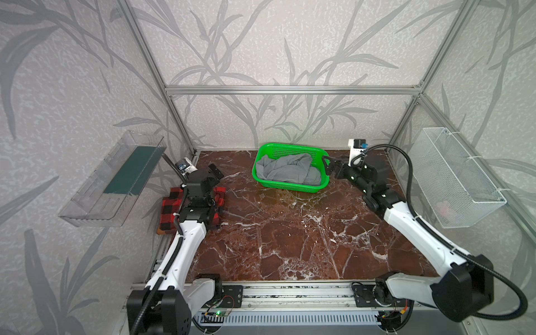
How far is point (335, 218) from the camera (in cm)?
96.4
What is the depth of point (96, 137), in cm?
63.8
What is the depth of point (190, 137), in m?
1.206
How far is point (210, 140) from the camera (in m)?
1.243
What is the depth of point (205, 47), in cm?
84.7
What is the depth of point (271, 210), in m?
0.989
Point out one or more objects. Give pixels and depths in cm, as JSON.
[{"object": "grey long sleeve shirt", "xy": [296, 168], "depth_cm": 109.2}, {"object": "pink item in wire basket", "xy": [442, 206], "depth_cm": 76.0}, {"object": "white wire mesh basket", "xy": [448, 190], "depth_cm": 81.7}]
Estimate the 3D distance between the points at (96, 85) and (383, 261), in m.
1.200
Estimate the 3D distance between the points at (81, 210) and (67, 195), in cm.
6.4
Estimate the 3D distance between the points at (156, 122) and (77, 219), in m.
0.535
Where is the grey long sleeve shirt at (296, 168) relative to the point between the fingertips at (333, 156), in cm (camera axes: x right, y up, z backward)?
-11.8, -4.7, -31.2
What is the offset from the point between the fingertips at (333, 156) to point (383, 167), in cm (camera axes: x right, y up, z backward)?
8.5, -4.1, 21.2
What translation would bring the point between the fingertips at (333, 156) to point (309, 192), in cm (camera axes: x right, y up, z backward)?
-5.5, -16.5, -25.8
